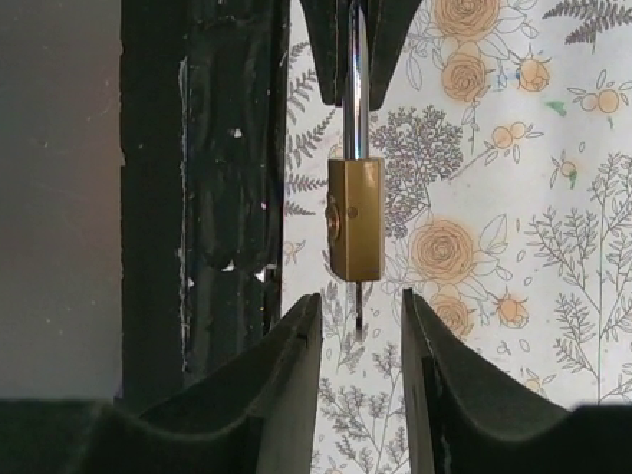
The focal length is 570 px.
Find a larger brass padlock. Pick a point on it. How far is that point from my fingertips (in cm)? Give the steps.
Where the fingertips would meet: pixel (361, 306), depth ≈ 14.9 cm
Larger brass padlock: pixel (355, 213), depth ≈ 12.0 cm
Forward = object depth - fingertip depth = 12.0 - 14.9 = -2.9 cm
Right of the fingertips ≈ -0.1 cm
Down from the fingertips ≈ -2.3 cm
Distance = √(forward² + right² + down²) = √((-2.9)² + (-0.1)² + (-2.3)²) = 3.7 cm
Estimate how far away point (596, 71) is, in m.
0.315
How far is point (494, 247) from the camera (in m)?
0.341
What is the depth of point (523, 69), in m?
0.326
